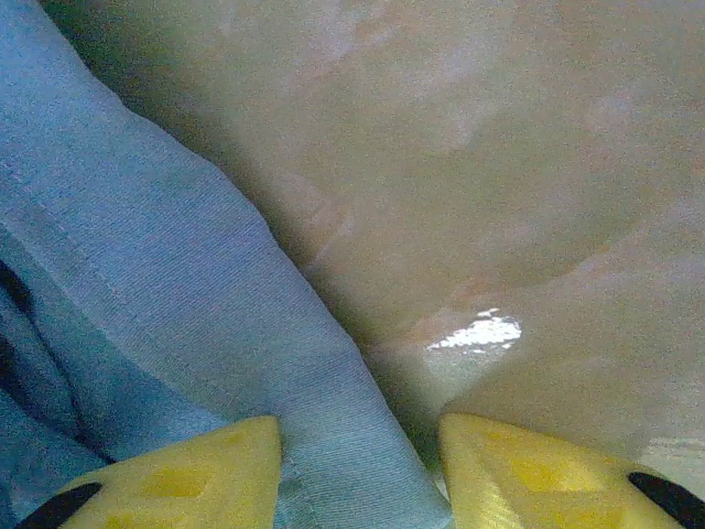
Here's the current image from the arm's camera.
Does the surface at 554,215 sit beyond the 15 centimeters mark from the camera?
No.
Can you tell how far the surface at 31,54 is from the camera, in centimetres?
7.1
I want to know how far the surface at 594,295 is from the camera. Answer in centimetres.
6.3
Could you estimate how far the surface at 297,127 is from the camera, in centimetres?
7.2
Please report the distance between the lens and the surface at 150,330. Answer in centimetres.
8.0
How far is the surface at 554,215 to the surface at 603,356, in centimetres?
2.5
